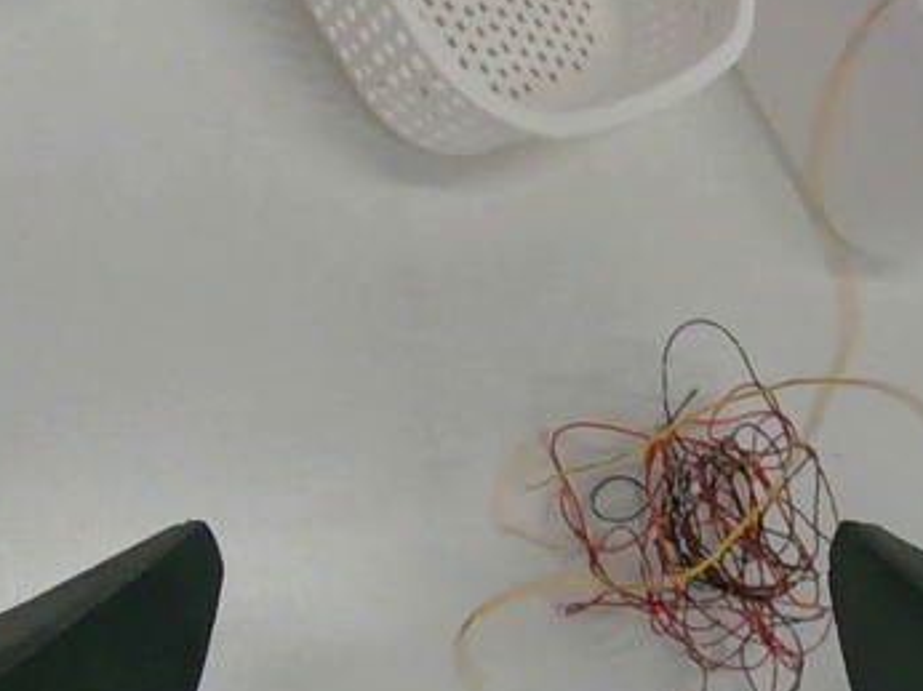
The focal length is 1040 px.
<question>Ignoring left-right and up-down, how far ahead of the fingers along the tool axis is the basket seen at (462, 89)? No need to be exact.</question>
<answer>~12 inches</answer>
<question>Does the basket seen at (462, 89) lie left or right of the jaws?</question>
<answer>left</answer>
